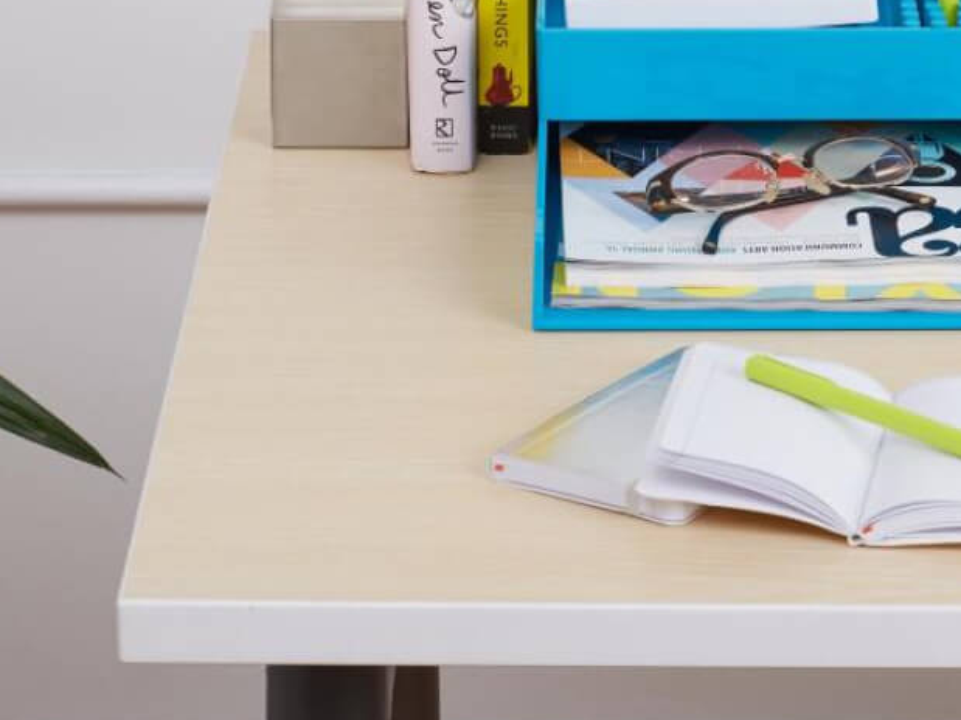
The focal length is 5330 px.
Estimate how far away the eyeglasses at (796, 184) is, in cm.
234.3
